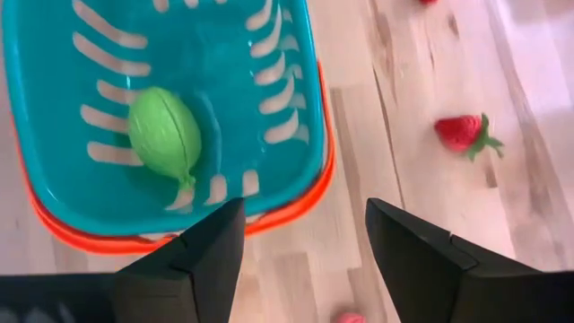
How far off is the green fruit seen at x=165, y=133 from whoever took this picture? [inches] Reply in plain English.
The green fruit seen at x=165, y=133 is at a depth of 8.0 inches.

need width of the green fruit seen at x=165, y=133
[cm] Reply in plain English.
The green fruit seen at x=165, y=133 measures 5.7 centimetres across.

